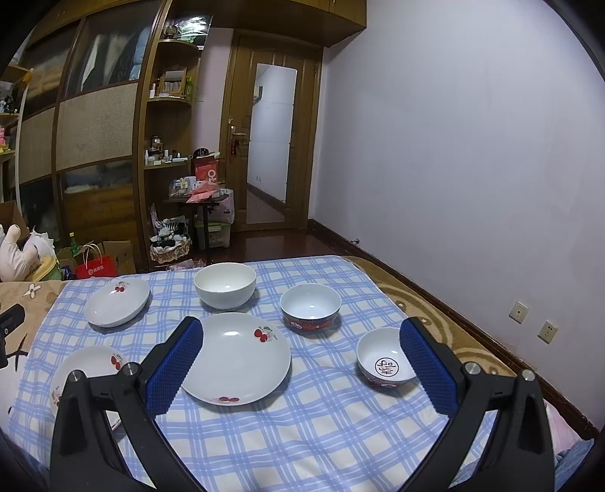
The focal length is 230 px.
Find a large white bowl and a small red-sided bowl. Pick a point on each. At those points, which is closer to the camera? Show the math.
Large white bowl: pixel (219, 284), depth: about 50.6 cm
Small red-sided bowl: pixel (309, 306), depth: about 45.9 cm
Comparison: 45.9 < 50.6
Closer to the camera: small red-sided bowl
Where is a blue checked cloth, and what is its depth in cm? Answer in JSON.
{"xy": [326, 431], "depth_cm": 23.6}
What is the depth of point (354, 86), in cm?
155.5
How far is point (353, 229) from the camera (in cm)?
187.6
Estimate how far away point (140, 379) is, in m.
0.06
